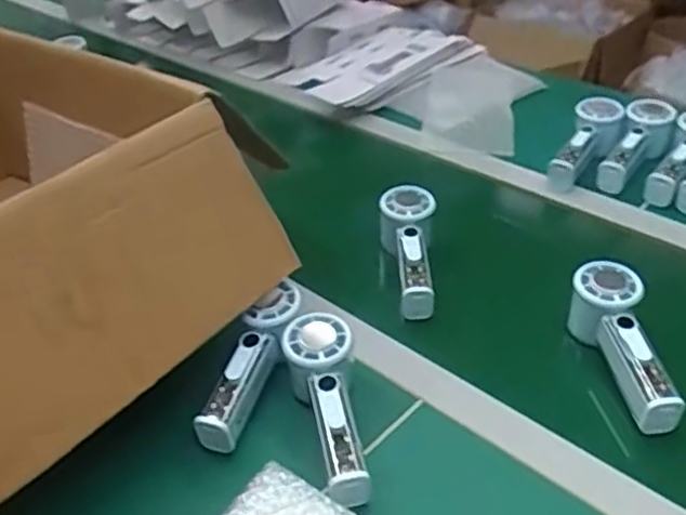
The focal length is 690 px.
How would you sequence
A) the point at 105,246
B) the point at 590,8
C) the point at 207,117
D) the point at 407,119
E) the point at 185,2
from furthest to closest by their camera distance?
the point at 590,8 > the point at 185,2 > the point at 407,119 > the point at 207,117 > the point at 105,246

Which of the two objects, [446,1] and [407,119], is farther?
[446,1]

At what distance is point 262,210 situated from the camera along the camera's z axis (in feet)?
1.819

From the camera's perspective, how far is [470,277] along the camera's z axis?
0.914 m

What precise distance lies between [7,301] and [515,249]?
61.9cm

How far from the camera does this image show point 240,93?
1.056 metres

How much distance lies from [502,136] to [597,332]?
0.417 meters

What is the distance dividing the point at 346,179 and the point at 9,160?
557 millimetres

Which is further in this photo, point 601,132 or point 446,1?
point 446,1

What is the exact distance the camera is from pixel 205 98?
558mm

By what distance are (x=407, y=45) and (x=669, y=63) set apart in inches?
42.15

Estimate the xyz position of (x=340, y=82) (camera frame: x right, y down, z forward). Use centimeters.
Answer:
(-0.4, -25.5, 101.3)

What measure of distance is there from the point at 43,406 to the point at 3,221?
0.187 meters

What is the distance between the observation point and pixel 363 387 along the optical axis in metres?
0.590

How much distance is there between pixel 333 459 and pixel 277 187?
2.779ft

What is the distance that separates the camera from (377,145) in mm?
1038

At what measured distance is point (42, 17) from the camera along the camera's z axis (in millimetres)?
1565

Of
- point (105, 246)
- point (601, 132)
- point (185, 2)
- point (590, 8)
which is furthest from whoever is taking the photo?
point (590, 8)

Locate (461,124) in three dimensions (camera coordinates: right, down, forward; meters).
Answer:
(0.162, -0.181, 0.950)

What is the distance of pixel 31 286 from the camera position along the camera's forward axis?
477 mm

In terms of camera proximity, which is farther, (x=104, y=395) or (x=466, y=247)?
(x=466, y=247)

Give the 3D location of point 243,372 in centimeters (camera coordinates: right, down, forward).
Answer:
(-8.0, 9.3, 56.1)

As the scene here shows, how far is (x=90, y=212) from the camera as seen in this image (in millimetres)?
482
